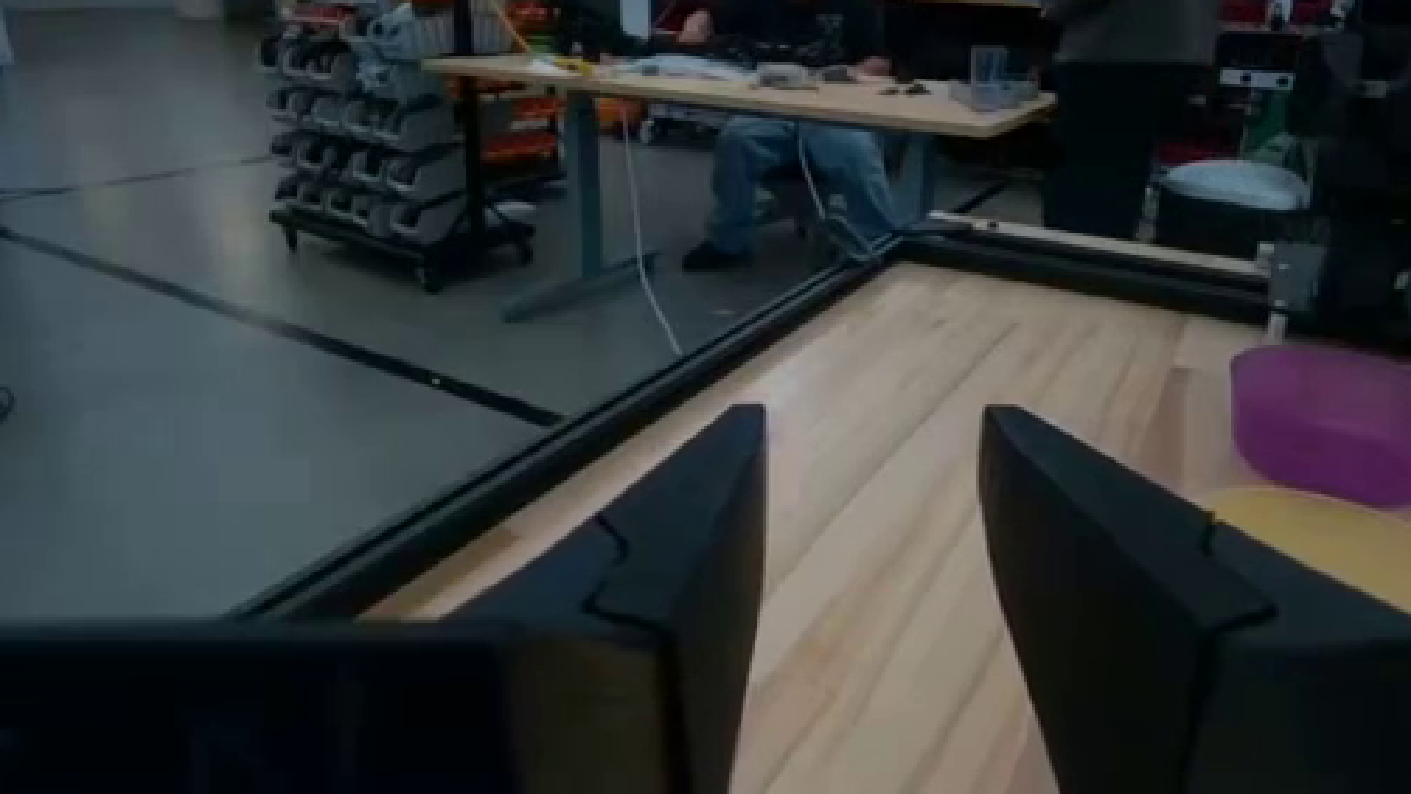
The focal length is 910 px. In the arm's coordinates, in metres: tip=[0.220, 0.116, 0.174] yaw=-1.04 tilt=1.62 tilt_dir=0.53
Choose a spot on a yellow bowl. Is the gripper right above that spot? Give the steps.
Yellow bowl: at (1384, 556)
Spot straight below the gripper: below the picture
Offset right in the picture ≈ 0.228 m
Offset up in the picture ≈ 0.216 m
Picture right, in the arm's axes = (cos(yaw), sin(yaw)) = (cos(-1.04), sin(-1.04)) = (0.506, -0.862)
Picture up, in the arm's axes = (-sin(yaw), cos(yaw)) = (0.862, 0.506)
Move = offset right * picture right + offset up * picture up = 0.228 * (0.506, -0.862) + 0.216 * (0.862, 0.506) = (0.302, -0.087) m
New position = tip + move = (0.220, 0.116) + (0.302, -0.087) = (0.522, 0.029) m
Distance to move = sqrt(0.302^2 + (-0.087)^2) = 0.314 m
Lined up (within 0.02 m)? 0.314 >= 0.02, so no
